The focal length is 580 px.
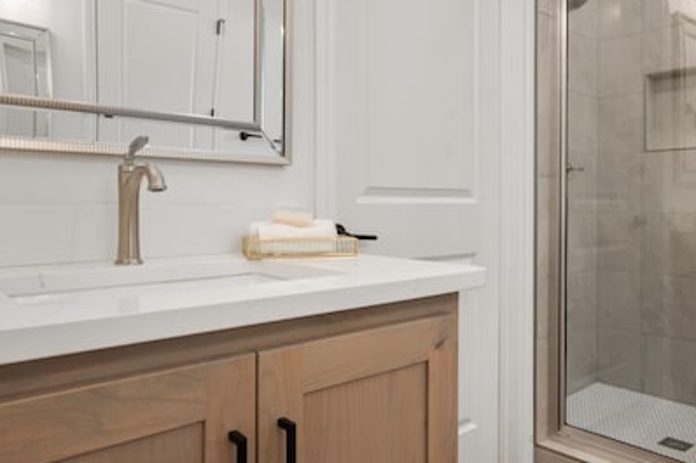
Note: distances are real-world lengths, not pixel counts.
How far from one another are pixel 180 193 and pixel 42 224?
274 mm

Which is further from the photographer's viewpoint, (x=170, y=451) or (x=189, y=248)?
(x=189, y=248)

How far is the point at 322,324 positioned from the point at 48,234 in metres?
0.61

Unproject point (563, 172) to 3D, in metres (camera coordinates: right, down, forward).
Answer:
(0.75, -0.21, 1.94)

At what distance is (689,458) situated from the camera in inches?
65.6

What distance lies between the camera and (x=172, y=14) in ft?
4.13

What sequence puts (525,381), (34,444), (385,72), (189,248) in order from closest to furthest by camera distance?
(34,444)
(189,248)
(385,72)
(525,381)

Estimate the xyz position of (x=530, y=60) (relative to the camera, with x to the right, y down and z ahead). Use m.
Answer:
(0.62, -0.58, 1.88)

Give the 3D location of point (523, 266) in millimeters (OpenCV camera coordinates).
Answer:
(588, 116, 1893)

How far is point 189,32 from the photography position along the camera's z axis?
4.22ft

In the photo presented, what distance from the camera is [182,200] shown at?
1.28 metres

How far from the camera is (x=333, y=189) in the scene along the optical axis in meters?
1.51

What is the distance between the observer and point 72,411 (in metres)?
0.63

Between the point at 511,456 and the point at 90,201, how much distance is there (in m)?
1.54

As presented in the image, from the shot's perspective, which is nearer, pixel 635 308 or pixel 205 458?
pixel 205 458

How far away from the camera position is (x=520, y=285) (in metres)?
1.89

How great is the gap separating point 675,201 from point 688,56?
0.46m

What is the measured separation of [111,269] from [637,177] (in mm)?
1628

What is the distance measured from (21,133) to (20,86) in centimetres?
9

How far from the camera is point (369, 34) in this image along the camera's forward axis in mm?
1574

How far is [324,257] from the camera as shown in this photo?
1.23 meters

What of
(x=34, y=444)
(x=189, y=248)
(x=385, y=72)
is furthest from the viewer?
(x=385, y=72)

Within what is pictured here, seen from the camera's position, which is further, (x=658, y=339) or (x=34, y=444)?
(x=658, y=339)
